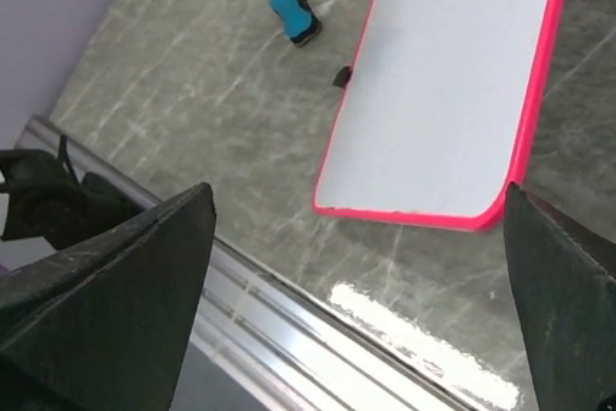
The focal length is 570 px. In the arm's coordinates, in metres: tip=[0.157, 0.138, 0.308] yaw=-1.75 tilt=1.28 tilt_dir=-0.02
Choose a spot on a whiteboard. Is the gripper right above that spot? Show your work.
Whiteboard: at (433, 127)
Where the gripper would land: (586, 290)
Offset right in the picture ≈ -0.044 m
Offset up in the picture ≈ 0.079 m
Picture right, in the arm's axes = (cos(yaw), sin(yaw)) = (cos(-1.75), sin(-1.75)) = (-0.178, -0.984)
Picture up, in the arm's axes = (-sin(yaw), cos(yaw)) = (0.984, -0.178)
Move = offset right · picture right + offset up · picture up = -0.044 · (-0.178, -0.984) + 0.079 · (0.984, -0.178) = (0.086, 0.029) m
New position = tip + move = (0.157, 0.138) + (0.086, 0.029) = (0.243, 0.167) m
Length of the move = √(0.086² + 0.029²) = 0.091 m
Lined up (within 0.02 m)? 0.091 ≥ 0.02, so no
